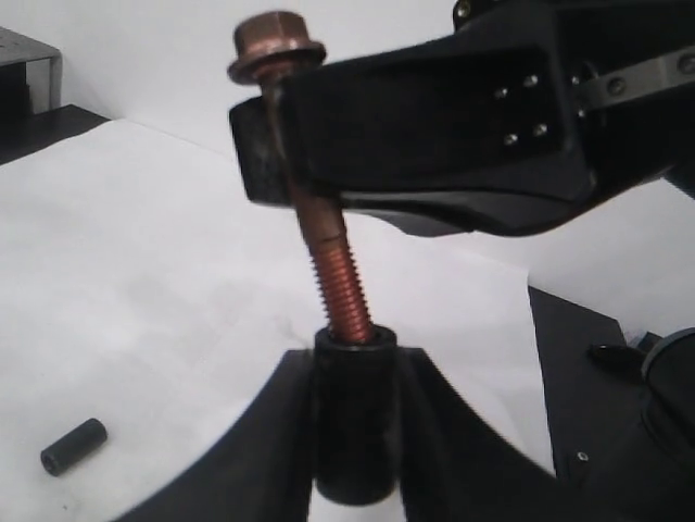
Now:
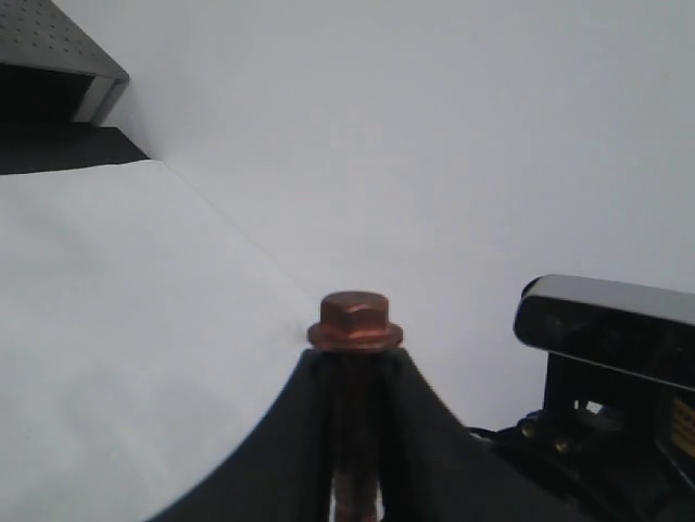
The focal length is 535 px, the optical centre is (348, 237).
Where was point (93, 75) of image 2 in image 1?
[24, 61]
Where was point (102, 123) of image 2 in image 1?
[58, 105]
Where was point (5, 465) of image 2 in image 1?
[32, 403]
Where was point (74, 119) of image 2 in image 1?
[34, 111]
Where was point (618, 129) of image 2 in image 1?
out of view
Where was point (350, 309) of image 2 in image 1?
moved
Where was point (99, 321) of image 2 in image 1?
[95, 270]
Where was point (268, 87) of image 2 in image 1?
[180, 0]
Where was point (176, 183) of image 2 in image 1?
[147, 134]
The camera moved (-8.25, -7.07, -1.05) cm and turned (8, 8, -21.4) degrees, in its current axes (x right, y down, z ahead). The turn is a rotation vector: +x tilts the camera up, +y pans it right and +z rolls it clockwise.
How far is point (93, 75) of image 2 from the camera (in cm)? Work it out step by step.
Match in image 1: (24, 61)
Lens distortion: small
With the camera's turn undone = (24, 61) rotated by (-8, -8, 21.4) degrees = (14, 5)
Parallax in x = 14 - 93 = -79 px
Pixels from centre = 14 - 348 = -334 px
Depth = (focal length * move right - pixels from centre * move ahead) / parallax = (535 * (-8.25) - (-334) * (-1.05)) / (-79) = (-4413.75 - 350.7) / (-79) = -4764.45 / (-79) = 60.3 cm
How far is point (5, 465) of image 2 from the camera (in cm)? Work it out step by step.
Match in image 1: (32, 403)
Lens distortion: small
With the camera's turn undone = (32, 403) rotated by (-8, -8, 21.4) degrees = (-156, 346)
Parallax in x = -156 - 5 = -161 px
Pixels from centre = -156 - 348 = -504 px
Depth = (focal length * move right - pixels from centre * move ahead) / parallax = (535 * (-8.25) - (-504) * (-1.05)) / (-161) = (-4413.75 - 529.2) / (-161) = -4942.95 / (-161) = 30.7 cm
